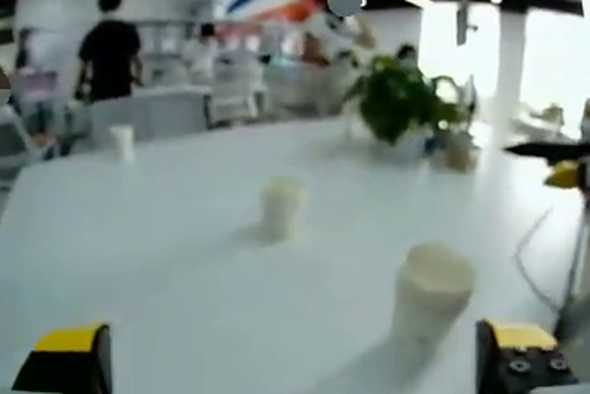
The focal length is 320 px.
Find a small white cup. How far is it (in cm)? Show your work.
Pixel: (284, 195)
Opposite edges: (261, 209), (302, 209)
Size in pixels = 302 - 261 = 41 px
Real size: about 6.7 cm
Depth = focal length * real size / size in pixels = 320 * 6.7 / 41 = 52.3 cm
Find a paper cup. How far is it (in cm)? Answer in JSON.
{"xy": [435, 280], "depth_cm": 25.8}
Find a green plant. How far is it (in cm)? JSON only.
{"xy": [397, 97], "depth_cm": 85.6}
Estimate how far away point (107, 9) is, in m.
2.10
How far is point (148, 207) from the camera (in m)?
0.63
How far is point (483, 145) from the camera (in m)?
1.29
